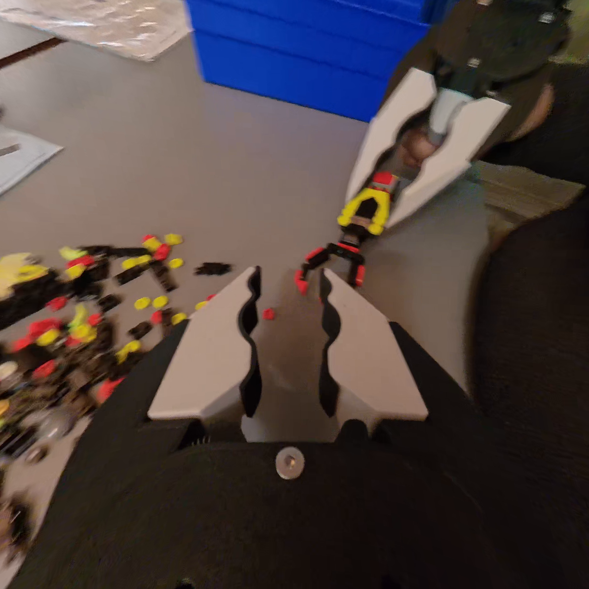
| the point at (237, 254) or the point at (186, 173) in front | The point at (237, 254) |
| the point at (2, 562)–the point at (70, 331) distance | 11.0 cm |
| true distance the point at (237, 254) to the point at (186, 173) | 11.2 cm |
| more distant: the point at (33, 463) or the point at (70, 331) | The point at (70, 331) |
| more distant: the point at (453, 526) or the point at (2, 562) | The point at (2, 562) |
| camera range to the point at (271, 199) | 24.7 cm |
